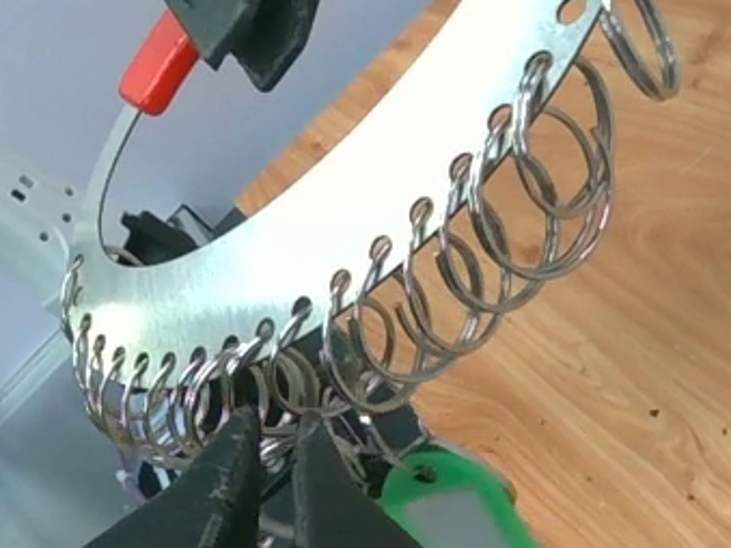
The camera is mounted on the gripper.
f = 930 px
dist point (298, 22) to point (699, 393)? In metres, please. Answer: Straight line: 0.327m.
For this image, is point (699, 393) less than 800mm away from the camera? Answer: yes
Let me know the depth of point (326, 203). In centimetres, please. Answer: About 15.0cm.
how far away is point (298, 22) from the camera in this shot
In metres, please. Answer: It's roughly 0.167m from the lens.
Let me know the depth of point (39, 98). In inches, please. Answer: 31.5in or so.
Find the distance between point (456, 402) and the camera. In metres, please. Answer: 0.520m or so.
